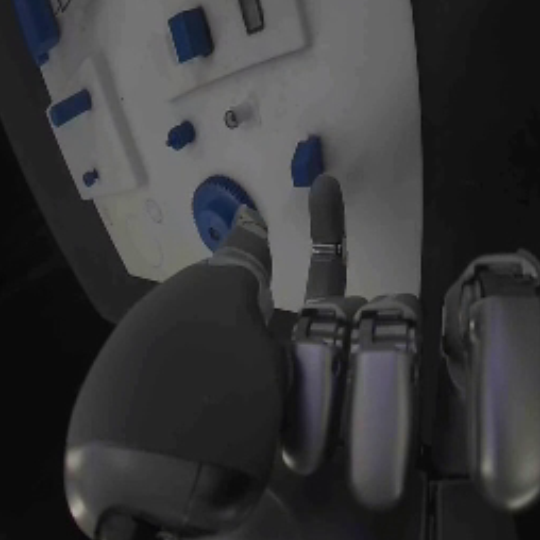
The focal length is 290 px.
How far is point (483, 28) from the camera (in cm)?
9.3
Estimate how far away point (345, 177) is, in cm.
16.4
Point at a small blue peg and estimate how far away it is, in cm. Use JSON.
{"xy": [305, 154], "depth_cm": 14.9}
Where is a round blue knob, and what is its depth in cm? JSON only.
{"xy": [217, 209], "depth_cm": 20.5}
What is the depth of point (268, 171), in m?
0.188
